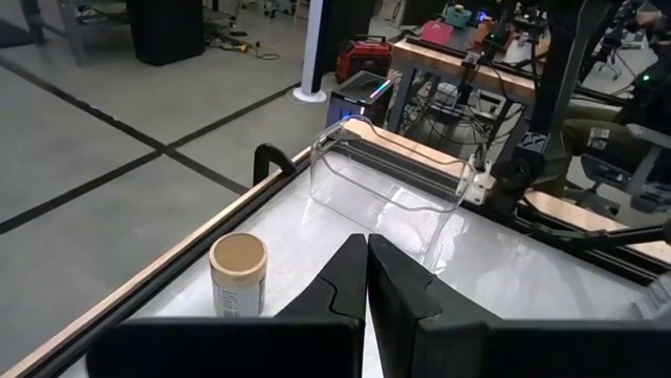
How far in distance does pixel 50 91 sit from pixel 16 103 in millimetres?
239

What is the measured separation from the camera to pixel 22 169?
1.800 meters

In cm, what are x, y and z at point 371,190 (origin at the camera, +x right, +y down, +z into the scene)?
(6.6, -0.3, 65.7)

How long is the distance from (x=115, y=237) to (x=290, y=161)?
52.40 inches

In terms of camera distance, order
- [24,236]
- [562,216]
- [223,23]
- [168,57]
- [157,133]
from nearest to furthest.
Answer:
[562,216]
[24,236]
[157,133]
[168,57]
[223,23]

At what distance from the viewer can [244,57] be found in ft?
11.723

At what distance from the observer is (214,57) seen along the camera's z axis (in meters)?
3.461

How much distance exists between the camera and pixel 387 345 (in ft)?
0.258

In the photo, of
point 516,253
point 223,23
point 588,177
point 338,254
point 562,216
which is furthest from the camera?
point 223,23

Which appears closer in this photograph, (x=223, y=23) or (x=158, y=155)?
(x=158, y=155)

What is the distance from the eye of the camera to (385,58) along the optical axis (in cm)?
335.1

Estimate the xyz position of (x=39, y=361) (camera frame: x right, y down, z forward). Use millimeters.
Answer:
(-292, 166, 330)

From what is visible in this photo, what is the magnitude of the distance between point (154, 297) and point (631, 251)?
0.797 m

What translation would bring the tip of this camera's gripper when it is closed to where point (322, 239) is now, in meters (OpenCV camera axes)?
(-0.034, 0.057, 0.434)

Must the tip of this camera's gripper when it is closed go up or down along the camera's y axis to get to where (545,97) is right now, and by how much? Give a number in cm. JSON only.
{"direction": "up", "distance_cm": 17.2}

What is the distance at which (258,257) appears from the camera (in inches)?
14.33

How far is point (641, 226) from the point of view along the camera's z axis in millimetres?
556

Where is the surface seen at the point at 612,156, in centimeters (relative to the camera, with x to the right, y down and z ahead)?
(146.6, -18.6, 178.8)

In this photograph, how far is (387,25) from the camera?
4.807 metres

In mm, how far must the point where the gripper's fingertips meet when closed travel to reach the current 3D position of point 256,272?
261

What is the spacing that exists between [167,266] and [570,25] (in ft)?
2.159

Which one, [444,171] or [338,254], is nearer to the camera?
[338,254]

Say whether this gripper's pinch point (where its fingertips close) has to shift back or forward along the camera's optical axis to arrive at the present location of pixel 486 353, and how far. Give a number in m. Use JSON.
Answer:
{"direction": "back", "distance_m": 0.071}

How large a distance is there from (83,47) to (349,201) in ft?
11.420

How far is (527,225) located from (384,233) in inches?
11.17

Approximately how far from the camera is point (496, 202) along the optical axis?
0.646 meters

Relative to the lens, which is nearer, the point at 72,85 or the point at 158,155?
the point at 158,155
